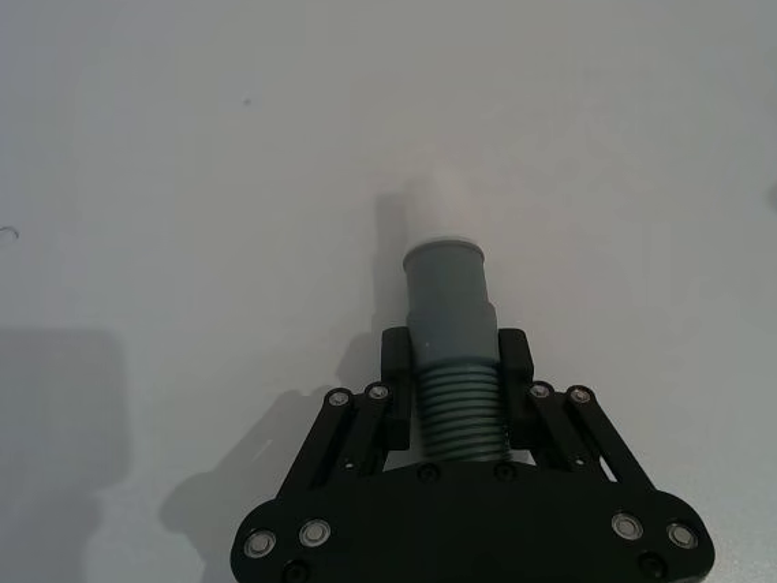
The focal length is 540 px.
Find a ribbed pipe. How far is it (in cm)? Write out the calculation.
Position in the image: (459, 396)
Edge pixels: (419, 419), (501, 408)
Apparent span = sqrt((501 - 419)**2 + (419 - 408)**2) = 83 px
Real span ~ 2.2 cm
Depth = focal length * real span / apparent span = 540 * 2.2 / 83 = 14.3 cm
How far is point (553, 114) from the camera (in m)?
0.193
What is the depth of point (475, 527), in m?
0.098
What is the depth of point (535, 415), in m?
0.137
